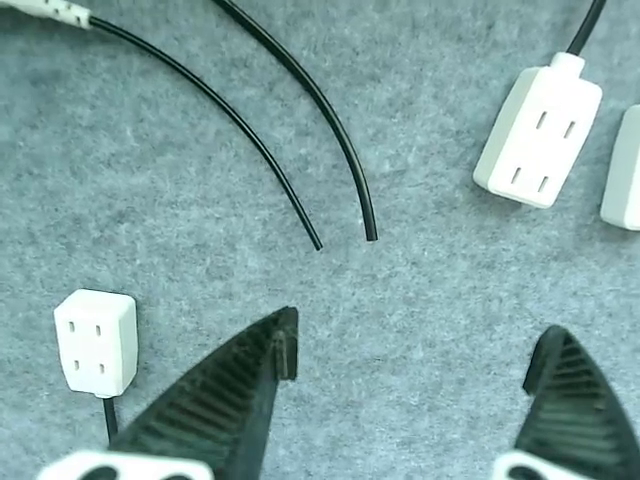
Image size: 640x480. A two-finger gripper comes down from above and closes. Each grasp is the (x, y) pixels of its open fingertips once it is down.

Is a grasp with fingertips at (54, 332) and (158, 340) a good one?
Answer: Yes

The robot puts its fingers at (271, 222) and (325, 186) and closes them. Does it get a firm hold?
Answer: Yes

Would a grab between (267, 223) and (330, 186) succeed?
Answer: Yes

